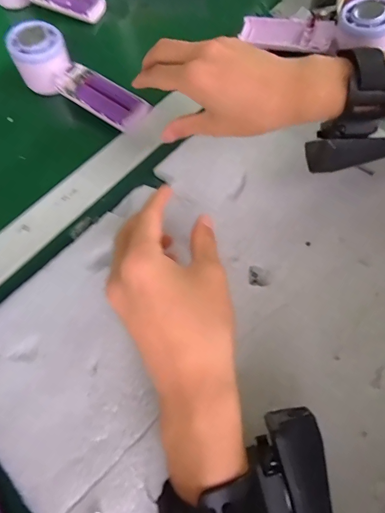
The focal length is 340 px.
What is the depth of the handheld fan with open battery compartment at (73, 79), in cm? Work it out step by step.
Opposite edges: (8, 30), (128, 128)
Real size ≈ 16.9 cm
Apparent size = √((128 − 8)² + (128 − 30)²) = 155 px
Distance from the camera = focal length × real size / apparent size = 340 × 16.9 / 155 = 37.1 cm
